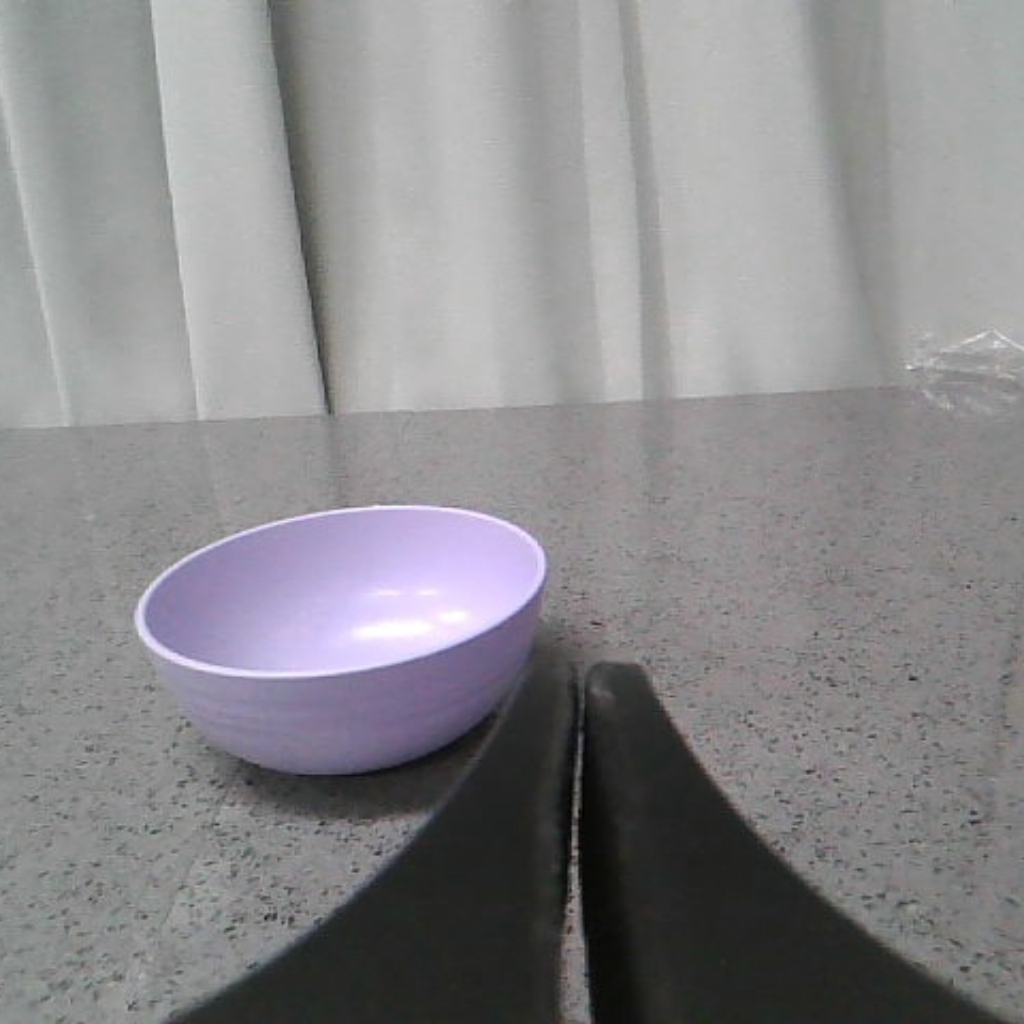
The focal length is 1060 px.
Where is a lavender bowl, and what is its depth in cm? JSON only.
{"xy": [340, 641], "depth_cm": 40.1}
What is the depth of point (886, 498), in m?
0.570
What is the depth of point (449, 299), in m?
0.778
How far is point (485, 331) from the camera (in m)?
0.782
